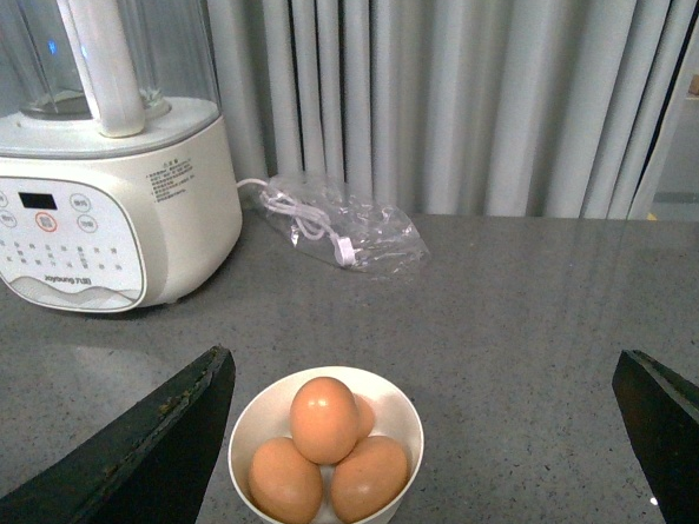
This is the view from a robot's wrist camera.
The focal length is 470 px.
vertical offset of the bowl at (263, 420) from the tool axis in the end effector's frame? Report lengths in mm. Go 179 mm down.
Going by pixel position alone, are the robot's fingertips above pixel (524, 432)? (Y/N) Y.
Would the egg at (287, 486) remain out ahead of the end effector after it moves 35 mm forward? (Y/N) Y
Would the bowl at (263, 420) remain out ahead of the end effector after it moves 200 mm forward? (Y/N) N
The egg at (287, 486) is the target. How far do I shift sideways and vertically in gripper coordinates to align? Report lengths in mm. It's 60 mm to the left and 176 mm down.
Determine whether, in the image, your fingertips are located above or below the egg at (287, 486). The fingertips appear above the egg at (287, 486) in the image.
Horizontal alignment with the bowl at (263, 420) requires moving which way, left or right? It's left for the bowl at (263, 420).
